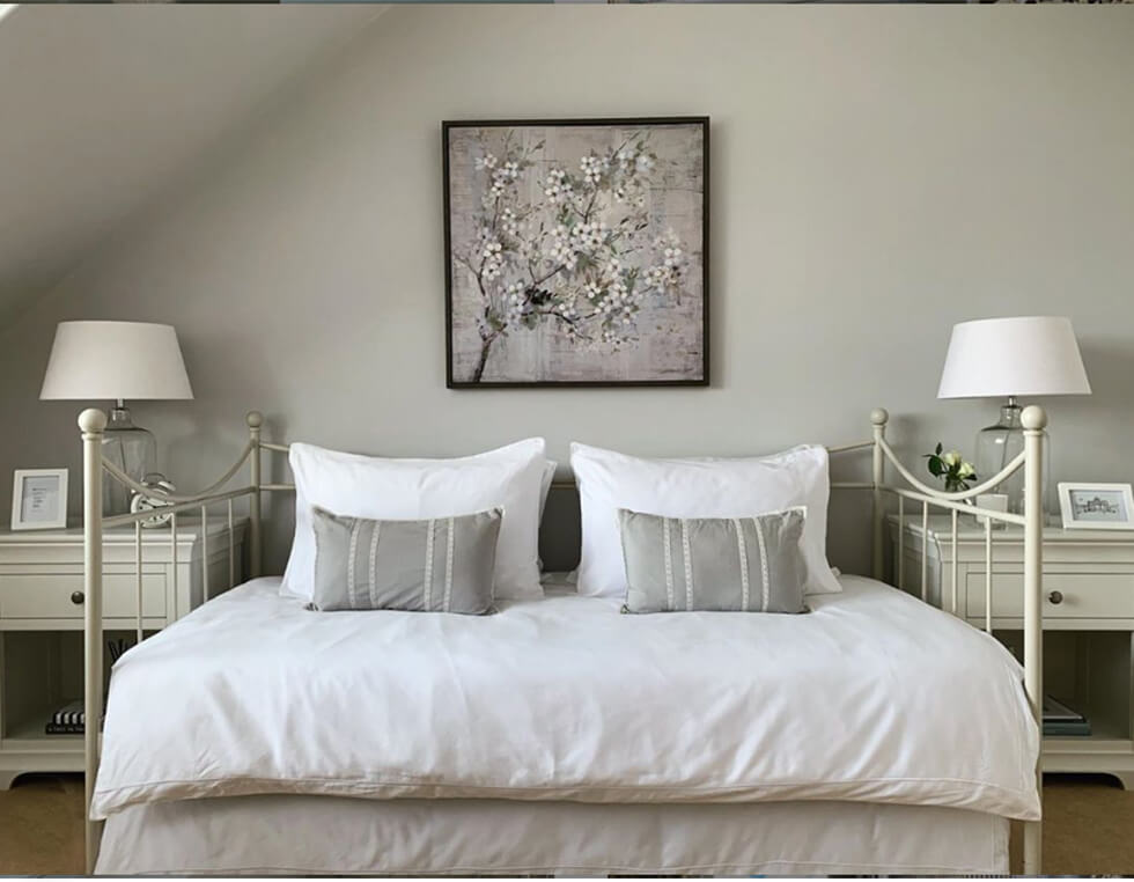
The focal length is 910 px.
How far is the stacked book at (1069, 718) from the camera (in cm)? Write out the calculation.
Edges: (1042, 725), (1090, 725)
Actual size: about 12.2 cm
Apparent size = 1090 - 1042 = 48 px
Depth = focal length * actual size / apparent size = 910 * 12.2 / 48 = 231.3 cm
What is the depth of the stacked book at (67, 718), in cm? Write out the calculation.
Edges: (45, 725), (84, 725)
Actual size: about 10.1 cm
Apparent size = 84 - 45 = 39 px
Depth = focal length * actual size / apparent size = 910 * 10.1 / 39 = 235.7 cm
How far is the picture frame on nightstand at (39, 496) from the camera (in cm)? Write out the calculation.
Edges: (39, 469), (39, 530)
Actual size: about 15.7 cm
Apparent size = 530 - 469 = 61 px
Depth = focal length * actual size / apparent size = 910 * 15.7 / 61 = 234.2 cm
